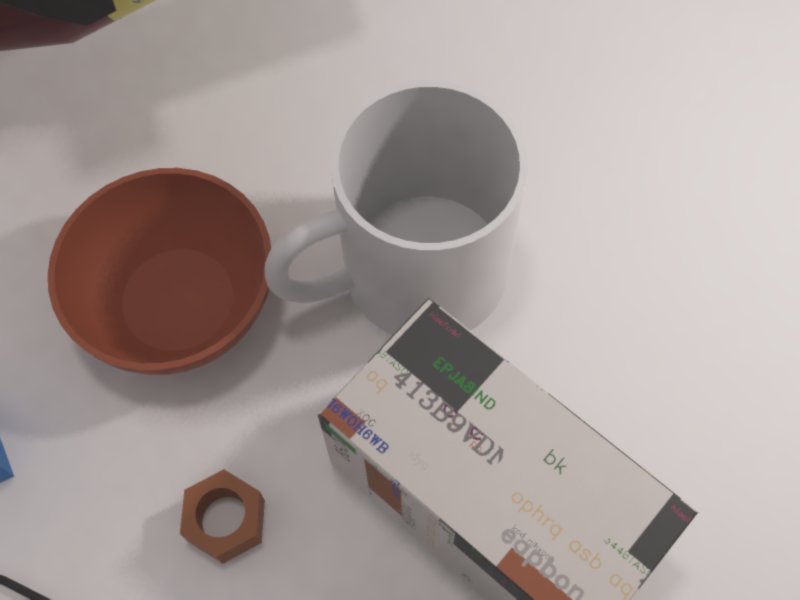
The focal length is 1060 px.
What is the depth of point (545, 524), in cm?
38.3
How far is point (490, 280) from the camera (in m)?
0.454
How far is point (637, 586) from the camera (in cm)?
37.4
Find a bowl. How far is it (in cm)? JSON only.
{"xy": [160, 271], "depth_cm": 50.3}
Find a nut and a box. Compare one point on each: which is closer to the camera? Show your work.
Nut: pixel (211, 493), depth ≈ 45.1 cm
Box: pixel (497, 470), depth ≈ 39.1 cm
Depths: 39.1 < 45.1
Closer: box
